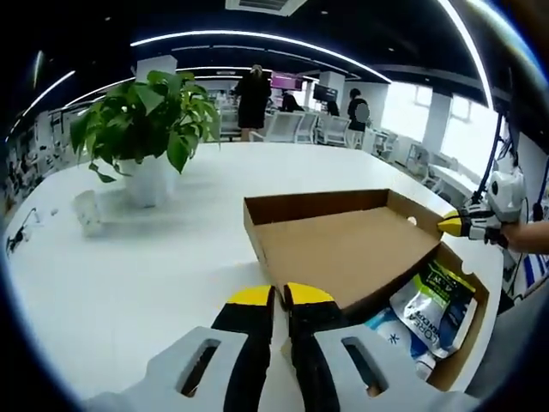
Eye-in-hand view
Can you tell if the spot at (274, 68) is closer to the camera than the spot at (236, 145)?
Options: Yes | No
No

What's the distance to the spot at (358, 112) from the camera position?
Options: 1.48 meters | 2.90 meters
2.90 meters

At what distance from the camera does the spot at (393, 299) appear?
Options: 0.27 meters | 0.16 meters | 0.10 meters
0.16 meters

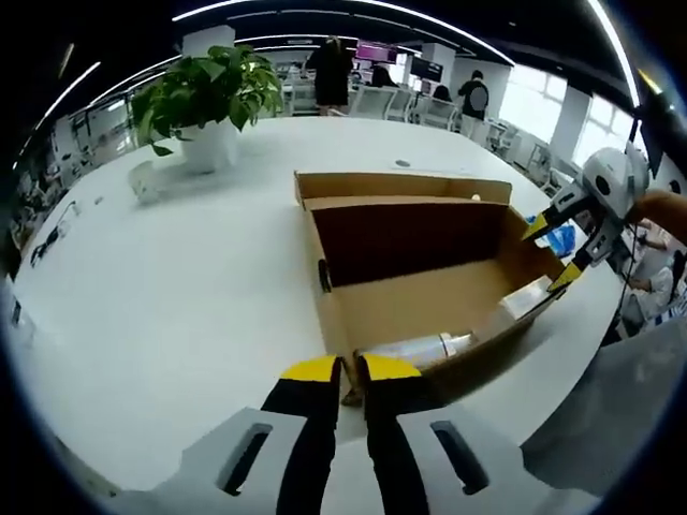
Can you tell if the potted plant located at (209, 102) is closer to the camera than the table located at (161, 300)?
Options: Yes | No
No

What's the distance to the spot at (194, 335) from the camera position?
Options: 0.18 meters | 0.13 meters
0.18 meters

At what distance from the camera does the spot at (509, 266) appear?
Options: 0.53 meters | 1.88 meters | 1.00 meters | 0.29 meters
0.29 meters

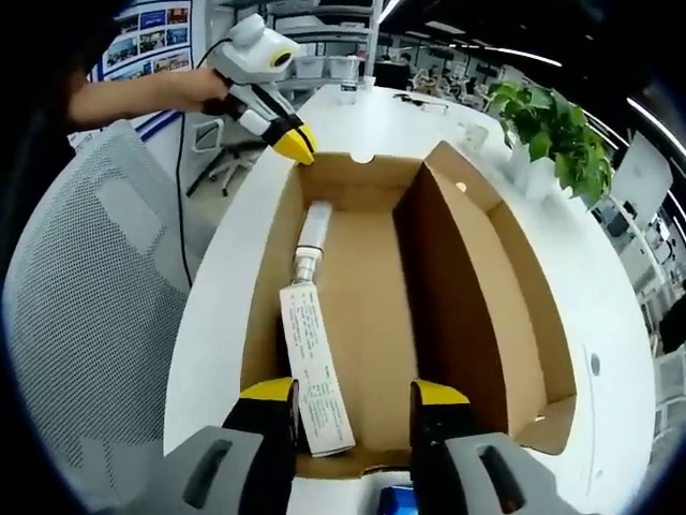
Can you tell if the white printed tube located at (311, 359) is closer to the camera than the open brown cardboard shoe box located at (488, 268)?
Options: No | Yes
Yes

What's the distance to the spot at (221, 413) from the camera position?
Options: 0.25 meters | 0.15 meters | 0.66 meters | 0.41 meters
0.15 meters

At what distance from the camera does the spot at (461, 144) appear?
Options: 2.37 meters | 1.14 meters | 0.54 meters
0.54 meters

